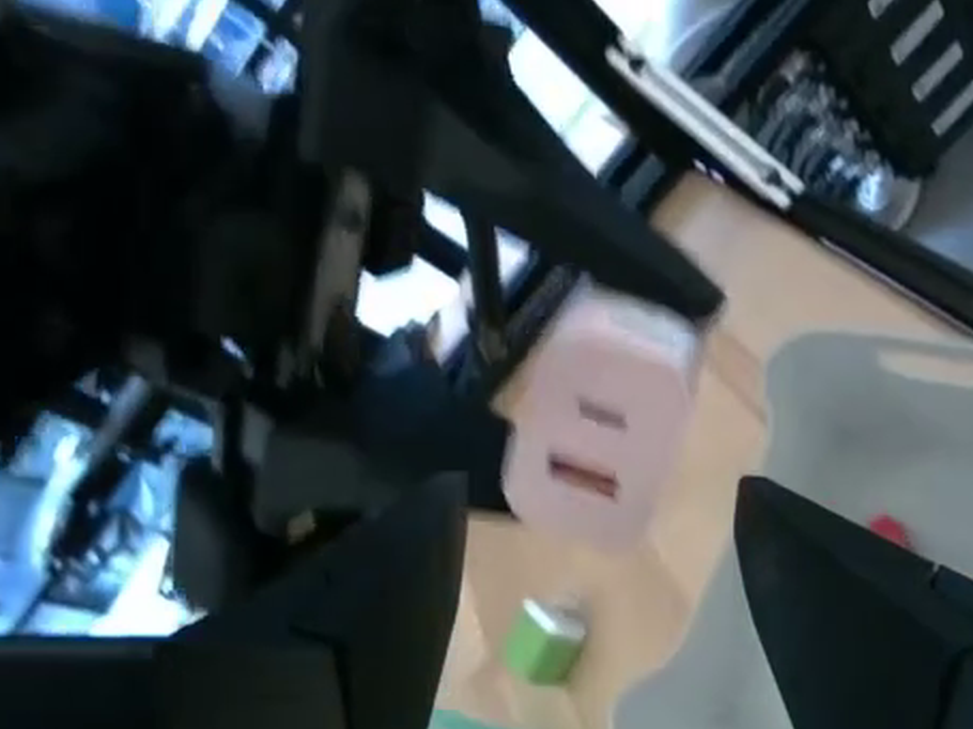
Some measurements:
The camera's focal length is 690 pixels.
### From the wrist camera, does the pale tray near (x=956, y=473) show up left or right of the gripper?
right

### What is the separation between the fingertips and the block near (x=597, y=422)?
around 0.014 meters

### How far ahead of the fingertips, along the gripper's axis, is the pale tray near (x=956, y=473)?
around 0.173 meters

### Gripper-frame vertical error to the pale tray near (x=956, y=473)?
down by 0.084 meters

